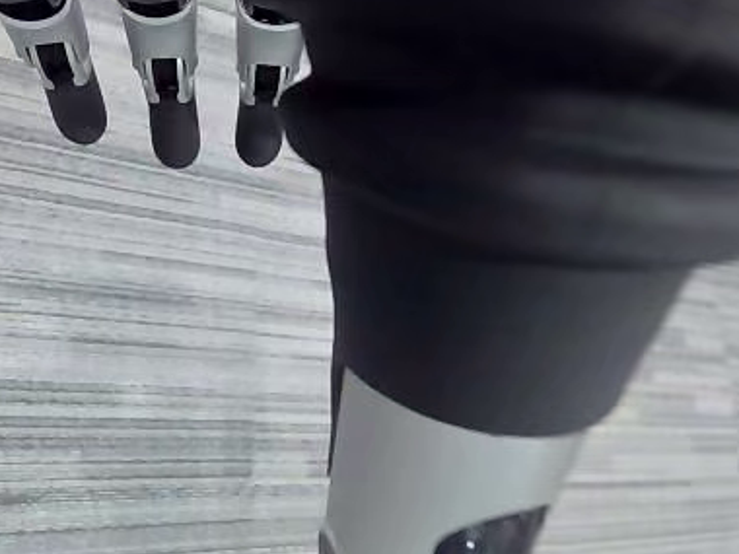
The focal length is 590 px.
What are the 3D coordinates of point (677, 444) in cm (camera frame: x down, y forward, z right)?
(26.8, 106.1, 49.3)

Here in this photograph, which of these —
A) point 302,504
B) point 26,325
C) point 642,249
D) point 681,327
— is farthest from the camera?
point 681,327

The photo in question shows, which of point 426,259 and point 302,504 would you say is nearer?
point 426,259

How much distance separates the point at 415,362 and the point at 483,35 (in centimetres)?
3.8

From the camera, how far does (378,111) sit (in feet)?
0.201

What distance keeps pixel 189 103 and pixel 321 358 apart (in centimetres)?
54.3

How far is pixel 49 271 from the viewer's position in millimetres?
529

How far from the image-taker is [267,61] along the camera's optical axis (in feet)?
0.426

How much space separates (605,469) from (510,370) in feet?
3.173

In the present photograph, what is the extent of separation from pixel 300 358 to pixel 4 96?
0.412m

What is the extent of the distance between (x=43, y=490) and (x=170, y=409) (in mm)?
132

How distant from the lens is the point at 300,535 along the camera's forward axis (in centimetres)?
65.1

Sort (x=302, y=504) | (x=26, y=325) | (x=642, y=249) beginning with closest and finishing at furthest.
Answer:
(x=642, y=249) < (x=26, y=325) < (x=302, y=504)

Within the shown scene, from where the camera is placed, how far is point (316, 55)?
64mm

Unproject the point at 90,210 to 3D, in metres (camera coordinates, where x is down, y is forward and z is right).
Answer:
(-0.066, 0.552, -0.279)

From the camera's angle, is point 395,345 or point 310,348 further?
point 310,348

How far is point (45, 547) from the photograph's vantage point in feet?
1.673

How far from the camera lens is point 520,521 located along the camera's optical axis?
0.283 feet

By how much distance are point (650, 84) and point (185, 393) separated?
1.951 feet

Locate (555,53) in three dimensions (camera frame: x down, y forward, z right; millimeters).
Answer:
(-20, 53, 16)

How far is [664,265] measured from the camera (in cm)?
6.8

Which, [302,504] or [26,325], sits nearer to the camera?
[26,325]

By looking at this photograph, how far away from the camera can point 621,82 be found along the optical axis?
0.179 ft
